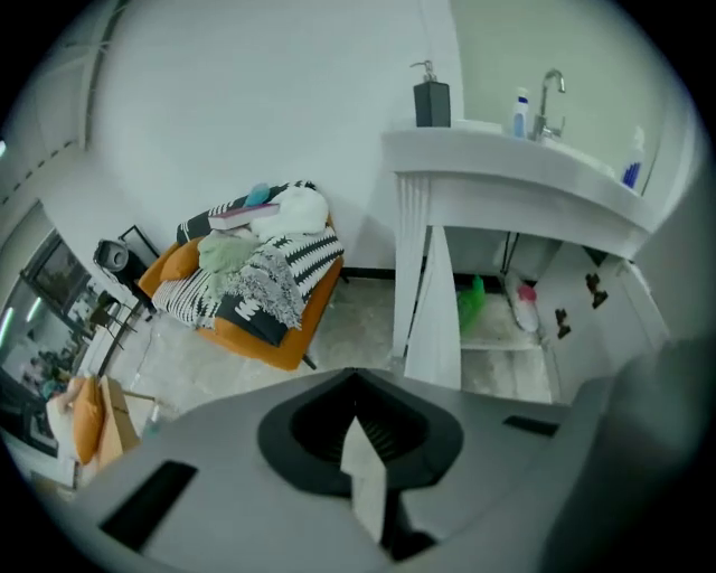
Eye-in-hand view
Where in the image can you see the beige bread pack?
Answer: no beige bread pack in this image
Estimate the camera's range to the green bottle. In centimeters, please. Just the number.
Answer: 45.2
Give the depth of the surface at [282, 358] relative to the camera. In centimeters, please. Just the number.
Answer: 55.2
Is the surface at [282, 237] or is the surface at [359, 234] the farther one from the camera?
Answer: surface at [359, 234]
